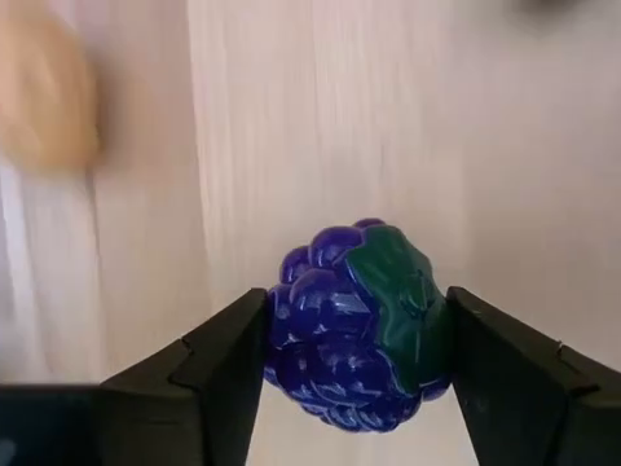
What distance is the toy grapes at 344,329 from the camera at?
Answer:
About 8.3 centimeters.
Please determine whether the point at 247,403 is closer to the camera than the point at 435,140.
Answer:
Yes.
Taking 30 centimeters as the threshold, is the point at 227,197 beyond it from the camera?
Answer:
No.
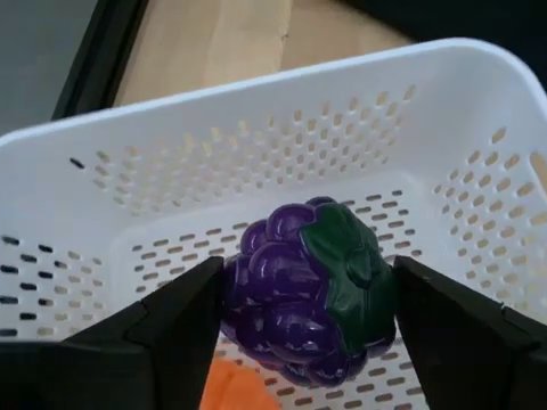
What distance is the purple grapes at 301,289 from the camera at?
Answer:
About 8.5 centimeters.
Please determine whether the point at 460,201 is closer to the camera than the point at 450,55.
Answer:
No.
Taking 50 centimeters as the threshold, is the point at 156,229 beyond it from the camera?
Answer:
No.
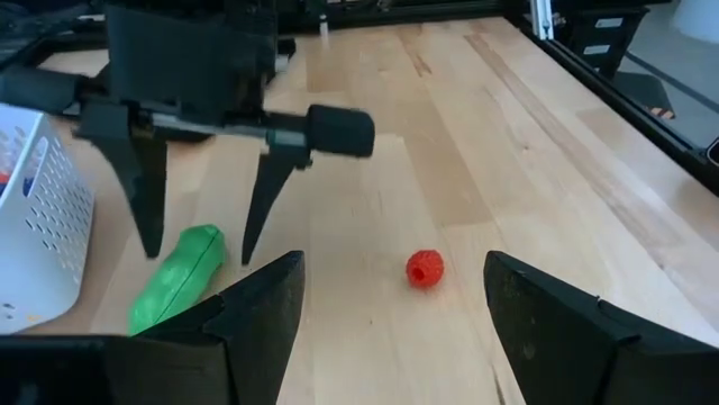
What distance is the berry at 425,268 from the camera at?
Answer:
About 23.0 centimeters.
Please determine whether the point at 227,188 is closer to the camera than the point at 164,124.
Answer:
No.
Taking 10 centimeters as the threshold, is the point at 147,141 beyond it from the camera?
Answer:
Yes.
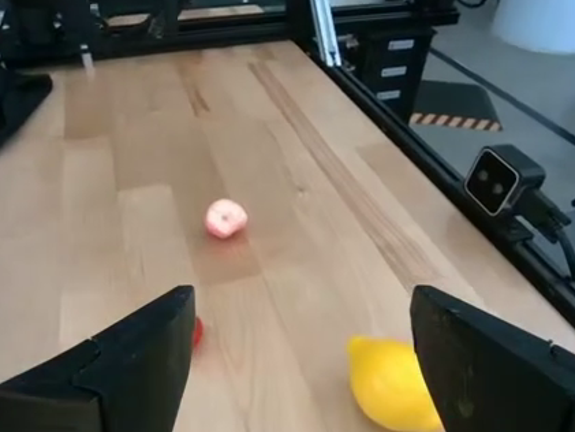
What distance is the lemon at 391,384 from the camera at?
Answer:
About 22.5 centimeters.
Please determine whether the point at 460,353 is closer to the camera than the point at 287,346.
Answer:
Yes.
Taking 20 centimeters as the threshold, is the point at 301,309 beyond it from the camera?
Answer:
Yes.
